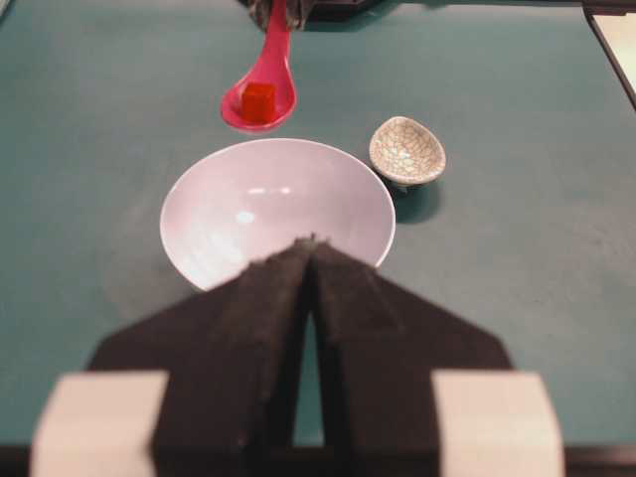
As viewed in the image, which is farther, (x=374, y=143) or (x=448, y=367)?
(x=374, y=143)

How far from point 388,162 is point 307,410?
8.73 inches

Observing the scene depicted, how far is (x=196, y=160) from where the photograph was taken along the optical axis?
1.757ft

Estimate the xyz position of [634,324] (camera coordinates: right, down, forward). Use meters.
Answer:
(0.224, 0.061, 0.429)

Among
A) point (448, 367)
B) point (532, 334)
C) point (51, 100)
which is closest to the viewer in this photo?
point (448, 367)

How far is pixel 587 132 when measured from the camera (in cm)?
56.8

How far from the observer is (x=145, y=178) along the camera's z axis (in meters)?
0.522

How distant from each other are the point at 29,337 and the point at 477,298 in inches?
12.02

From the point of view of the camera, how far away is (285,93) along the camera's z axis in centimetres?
35.0

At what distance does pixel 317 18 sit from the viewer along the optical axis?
685mm

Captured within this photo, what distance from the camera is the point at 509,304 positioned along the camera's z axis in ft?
1.443

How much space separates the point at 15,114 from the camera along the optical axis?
0.574m

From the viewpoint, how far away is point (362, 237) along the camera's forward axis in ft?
1.461

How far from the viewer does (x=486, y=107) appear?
1.945 feet

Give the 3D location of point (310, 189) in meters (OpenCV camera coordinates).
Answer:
(0.003, -0.034, 0.479)

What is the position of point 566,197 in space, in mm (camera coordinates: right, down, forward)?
(210, -30, 510)

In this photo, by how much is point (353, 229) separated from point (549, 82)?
0.300 m

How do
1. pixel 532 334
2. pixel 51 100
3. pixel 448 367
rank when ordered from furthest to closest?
pixel 51 100 > pixel 532 334 > pixel 448 367

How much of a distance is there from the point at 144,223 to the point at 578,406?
330mm

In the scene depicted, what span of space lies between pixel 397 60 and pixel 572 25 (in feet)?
0.708

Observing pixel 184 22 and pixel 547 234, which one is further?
pixel 184 22

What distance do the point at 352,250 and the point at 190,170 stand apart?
0.127m

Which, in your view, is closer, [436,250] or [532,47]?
[436,250]
